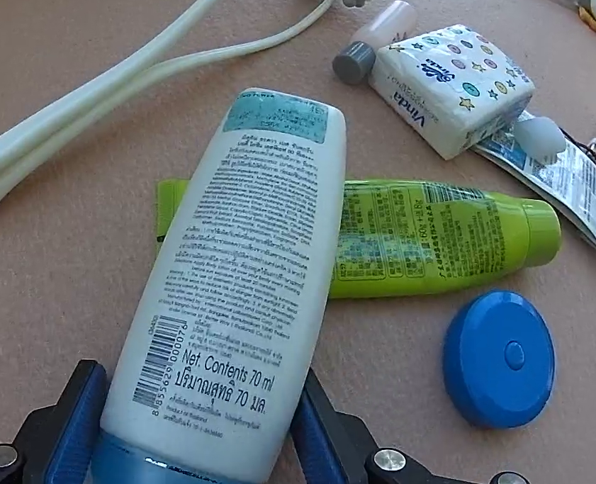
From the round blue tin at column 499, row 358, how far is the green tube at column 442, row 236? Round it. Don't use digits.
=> five centimetres
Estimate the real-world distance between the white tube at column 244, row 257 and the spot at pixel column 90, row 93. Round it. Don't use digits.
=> eight centimetres
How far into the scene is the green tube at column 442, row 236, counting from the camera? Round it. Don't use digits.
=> fifteen centimetres
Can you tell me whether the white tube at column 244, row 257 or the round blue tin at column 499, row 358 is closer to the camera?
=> the white tube
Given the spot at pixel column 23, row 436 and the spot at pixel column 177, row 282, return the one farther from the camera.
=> the spot at pixel column 177, row 282
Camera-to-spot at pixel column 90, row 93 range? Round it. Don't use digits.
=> thirteen centimetres
